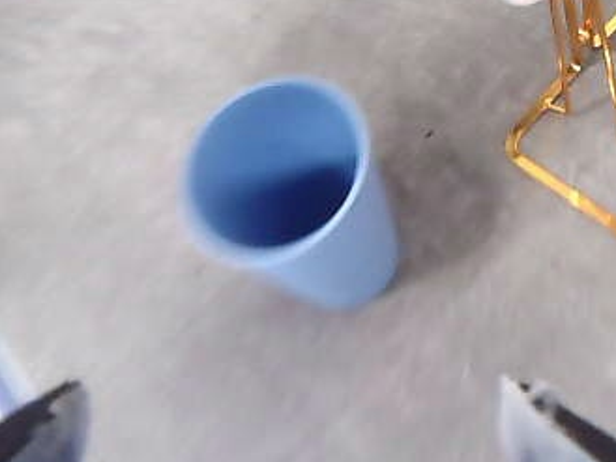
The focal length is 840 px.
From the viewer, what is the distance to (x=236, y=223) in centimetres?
38.9

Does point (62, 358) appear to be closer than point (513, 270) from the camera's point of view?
No

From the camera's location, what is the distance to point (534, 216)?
0.407m

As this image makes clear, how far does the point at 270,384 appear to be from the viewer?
0.419 metres

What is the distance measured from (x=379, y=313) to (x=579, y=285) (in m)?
0.095

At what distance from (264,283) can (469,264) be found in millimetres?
107

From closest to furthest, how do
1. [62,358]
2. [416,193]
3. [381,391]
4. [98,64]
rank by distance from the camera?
[381,391] < [416,193] < [62,358] < [98,64]

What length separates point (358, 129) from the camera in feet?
1.119

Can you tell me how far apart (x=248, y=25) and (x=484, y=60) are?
0.490ft

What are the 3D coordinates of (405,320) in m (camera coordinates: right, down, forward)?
(0.047, 0.044, 0.408)

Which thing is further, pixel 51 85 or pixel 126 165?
pixel 51 85

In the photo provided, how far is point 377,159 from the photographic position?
44.9cm

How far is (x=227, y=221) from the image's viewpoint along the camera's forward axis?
38.0 centimetres

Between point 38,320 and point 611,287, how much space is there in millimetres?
308

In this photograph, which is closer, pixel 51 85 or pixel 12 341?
pixel 12 341

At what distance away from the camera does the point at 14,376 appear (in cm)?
47.4

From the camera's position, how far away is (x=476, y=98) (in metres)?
0.443

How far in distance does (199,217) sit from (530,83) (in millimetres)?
194

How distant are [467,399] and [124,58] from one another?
0.308 meters

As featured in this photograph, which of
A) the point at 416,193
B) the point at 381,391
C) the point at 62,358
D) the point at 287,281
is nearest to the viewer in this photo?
the point at 287,281

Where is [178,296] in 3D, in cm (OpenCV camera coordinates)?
(-7.0, 3.6, 45.7)

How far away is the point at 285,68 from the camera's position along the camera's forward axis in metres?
0.493

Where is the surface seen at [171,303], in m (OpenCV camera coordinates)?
(-0.074, 0.040, 0.457)
